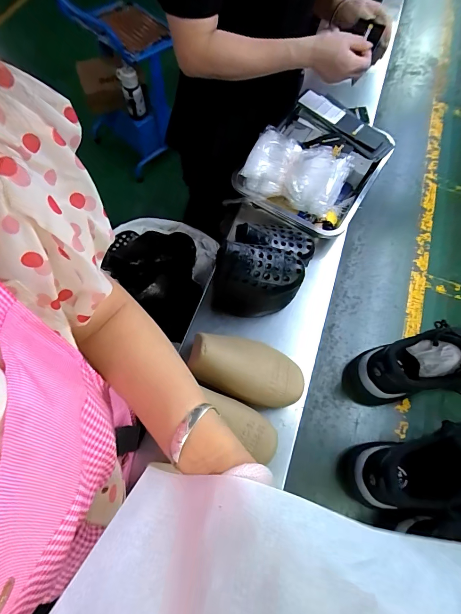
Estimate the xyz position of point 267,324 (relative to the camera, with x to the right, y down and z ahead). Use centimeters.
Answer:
(7.0, 3.3, 61.8)

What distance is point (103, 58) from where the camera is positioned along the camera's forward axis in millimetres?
1410

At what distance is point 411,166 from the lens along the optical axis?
0.83 m

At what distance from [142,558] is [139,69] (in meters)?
1.76

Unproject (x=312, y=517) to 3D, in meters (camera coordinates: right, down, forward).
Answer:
(0.054, 0.138, 0.215)

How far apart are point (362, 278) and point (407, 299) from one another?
9.9cm

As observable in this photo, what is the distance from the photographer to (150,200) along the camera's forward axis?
160.9cm

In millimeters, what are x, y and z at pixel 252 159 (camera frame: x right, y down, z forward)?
(44, -291, 648)

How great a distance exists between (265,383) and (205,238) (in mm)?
598

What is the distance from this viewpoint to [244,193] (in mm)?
687

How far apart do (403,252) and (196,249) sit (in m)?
0.54

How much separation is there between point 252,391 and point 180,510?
0.27m

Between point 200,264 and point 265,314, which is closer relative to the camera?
point 265,314

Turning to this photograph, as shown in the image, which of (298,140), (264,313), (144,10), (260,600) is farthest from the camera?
(144,10)

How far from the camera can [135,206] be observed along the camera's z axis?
164.0 cm

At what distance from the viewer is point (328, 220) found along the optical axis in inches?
27.26

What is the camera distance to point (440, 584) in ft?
0.61

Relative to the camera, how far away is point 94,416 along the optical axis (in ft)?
0.84

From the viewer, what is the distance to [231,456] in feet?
0.86

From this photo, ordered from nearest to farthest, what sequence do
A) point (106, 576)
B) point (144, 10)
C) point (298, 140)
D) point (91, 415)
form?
point (106, 576)
point (91, 415)
point (298, 140)
point (144, 10)

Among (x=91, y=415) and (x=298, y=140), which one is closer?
(x=91, y=415)

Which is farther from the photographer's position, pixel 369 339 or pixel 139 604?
pixel 369 339

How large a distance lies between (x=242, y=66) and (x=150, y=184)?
1085 millimetres
